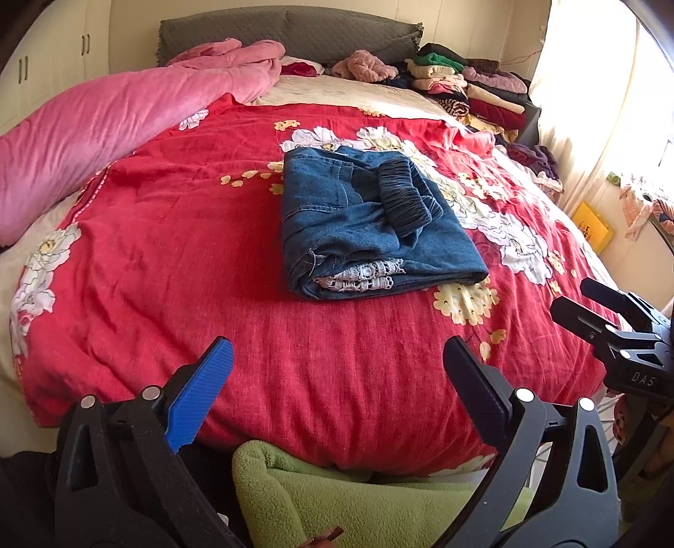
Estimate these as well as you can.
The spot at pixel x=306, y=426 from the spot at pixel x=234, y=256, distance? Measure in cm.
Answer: 15.1 cm
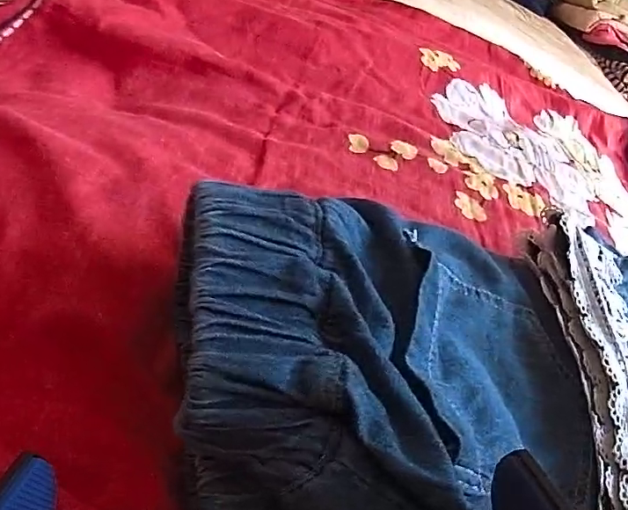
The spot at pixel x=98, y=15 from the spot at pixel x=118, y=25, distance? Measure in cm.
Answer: 1.5 cm
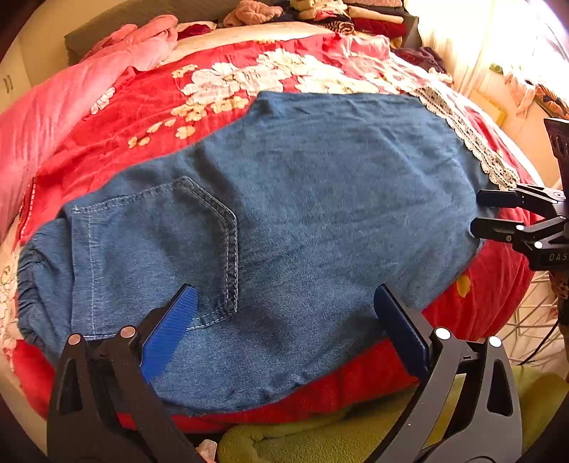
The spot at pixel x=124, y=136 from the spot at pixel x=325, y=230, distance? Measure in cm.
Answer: 27.3 cm
